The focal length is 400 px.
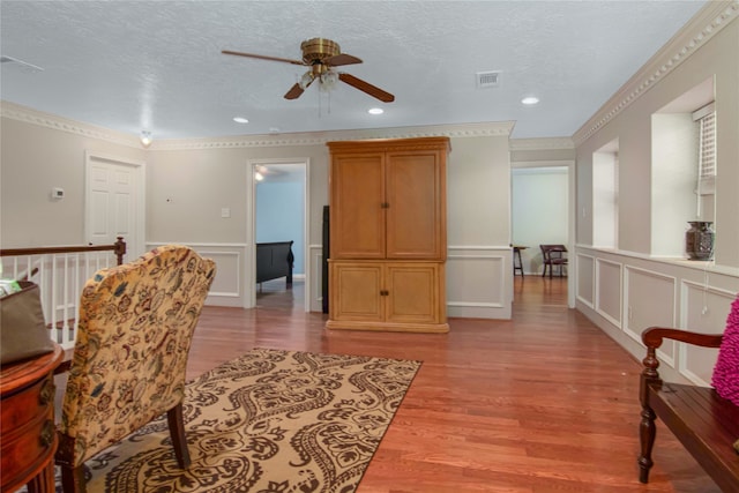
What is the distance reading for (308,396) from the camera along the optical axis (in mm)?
2652

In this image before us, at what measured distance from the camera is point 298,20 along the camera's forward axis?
249cm

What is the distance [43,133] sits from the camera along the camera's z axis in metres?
4.52

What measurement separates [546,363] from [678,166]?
6.10 ft

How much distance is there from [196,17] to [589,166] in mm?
4569

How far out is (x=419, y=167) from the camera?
4.41 m

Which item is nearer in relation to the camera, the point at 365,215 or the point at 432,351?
the point at 432,351

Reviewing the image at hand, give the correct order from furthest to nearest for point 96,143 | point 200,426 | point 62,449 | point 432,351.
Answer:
point 96,143
point 432,351
point 200,426
point 62,449

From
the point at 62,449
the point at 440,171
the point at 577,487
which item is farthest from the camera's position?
the point at 440,171

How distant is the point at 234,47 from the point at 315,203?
273 cm

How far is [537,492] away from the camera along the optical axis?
5.50 feet

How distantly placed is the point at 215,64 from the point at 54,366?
287 centimetres

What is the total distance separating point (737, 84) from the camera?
2.15 metres

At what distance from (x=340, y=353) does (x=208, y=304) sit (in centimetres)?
311

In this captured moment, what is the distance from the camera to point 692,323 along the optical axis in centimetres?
259

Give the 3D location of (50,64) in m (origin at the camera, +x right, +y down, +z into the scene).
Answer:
(-2.54, -1.45, 3.18)

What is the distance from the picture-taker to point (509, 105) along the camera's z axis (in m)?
4.15

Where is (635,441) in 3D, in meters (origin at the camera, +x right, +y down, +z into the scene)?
(1.38, 1.01, 2.07)

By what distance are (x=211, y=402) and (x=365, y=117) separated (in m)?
3.39

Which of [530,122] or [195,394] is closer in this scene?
[195,394]

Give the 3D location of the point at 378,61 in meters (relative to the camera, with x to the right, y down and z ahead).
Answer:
(0.07, -1.42, 3.08)

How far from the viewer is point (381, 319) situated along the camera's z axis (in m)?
4.49

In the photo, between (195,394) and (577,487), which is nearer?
(577,487)
